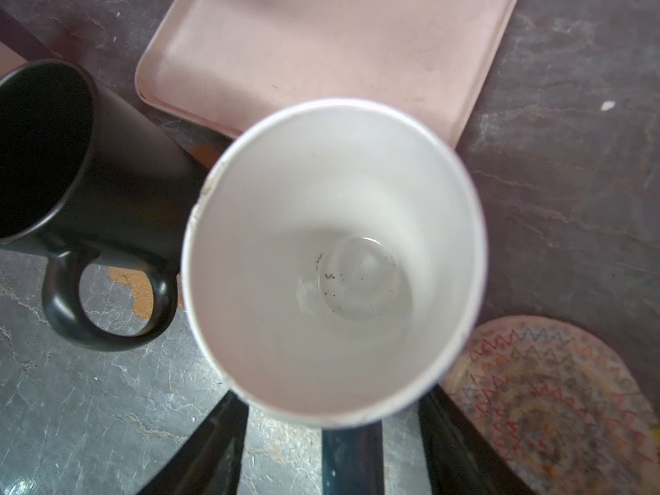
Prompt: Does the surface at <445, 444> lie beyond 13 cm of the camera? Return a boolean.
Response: false

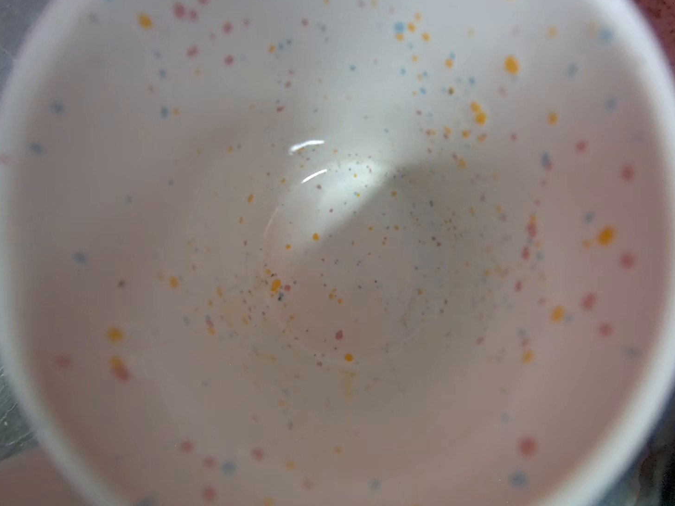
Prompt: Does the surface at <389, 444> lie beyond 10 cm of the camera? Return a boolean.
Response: false

